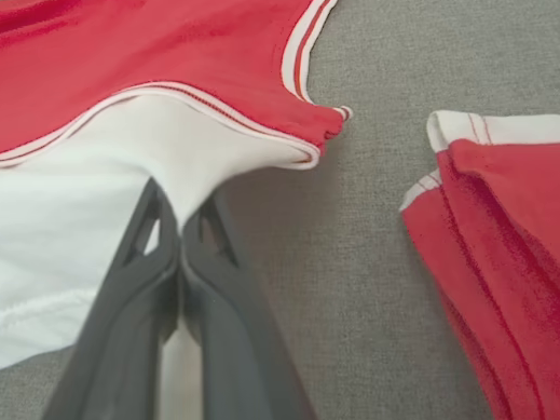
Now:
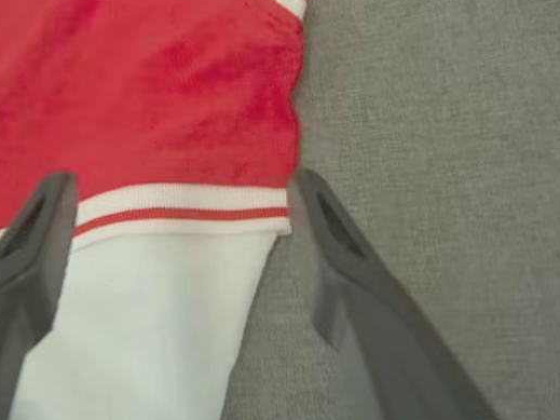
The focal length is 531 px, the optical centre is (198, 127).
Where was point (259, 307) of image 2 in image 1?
out of view
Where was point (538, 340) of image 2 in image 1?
out of view
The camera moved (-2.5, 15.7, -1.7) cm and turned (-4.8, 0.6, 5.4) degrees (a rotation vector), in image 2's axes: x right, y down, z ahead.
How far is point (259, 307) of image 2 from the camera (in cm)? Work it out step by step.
Match in image 1: out of view, so can't triangulate
Estimated depth ≈ 16.7 cm
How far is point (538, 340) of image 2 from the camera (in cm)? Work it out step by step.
Match in image 1: out of view, so can't triangulate
Estimated depth ≈ 14.1 cm
